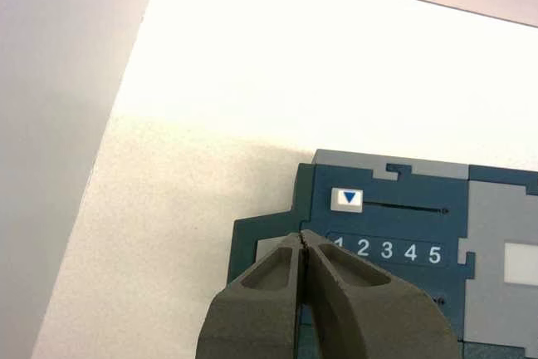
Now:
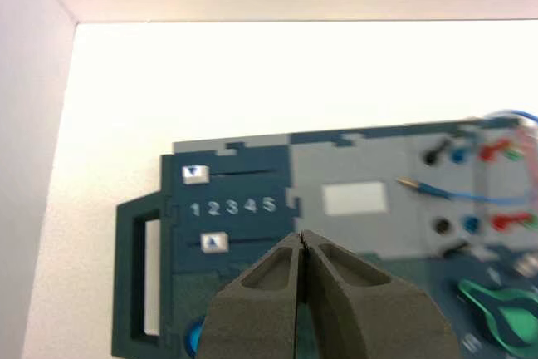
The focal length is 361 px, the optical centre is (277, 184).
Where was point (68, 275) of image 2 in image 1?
[111, 250]
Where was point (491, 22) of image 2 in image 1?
out of view
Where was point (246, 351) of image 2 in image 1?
on the gripper
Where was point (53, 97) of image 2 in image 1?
[130, 33]
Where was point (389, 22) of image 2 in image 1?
out of view
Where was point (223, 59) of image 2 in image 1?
[340, 34]
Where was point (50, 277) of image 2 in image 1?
[89, 248]
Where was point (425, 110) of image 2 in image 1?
out of view
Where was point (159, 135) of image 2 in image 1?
[247, 108]
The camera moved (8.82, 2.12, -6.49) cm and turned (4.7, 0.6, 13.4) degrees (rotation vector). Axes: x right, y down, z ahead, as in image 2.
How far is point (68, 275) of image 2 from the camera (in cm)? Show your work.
Match in image 1: (111, 250)
Lens distortion: small
With the camera's turn undone = (111, 250) rotated by (-4.7, -0.6, -13.4) degrees = (126, 320)
Parallax in x = 126 - 68 = 58 px
Pixels from centre = 126 - 277 = -151 px
Depth = (focal length · move right - pixels from centre · move ahead) / parallax = (361 · 8.82 - (-151) · (-6.49)) / 58 = (3184.02 - 979.99) / 58 = 2204.03 / 58 = 38.0 cm
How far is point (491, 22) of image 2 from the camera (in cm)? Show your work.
Match in image 1: out of view, so can't triangulate
Depth by eye ≈ 42.1 cm
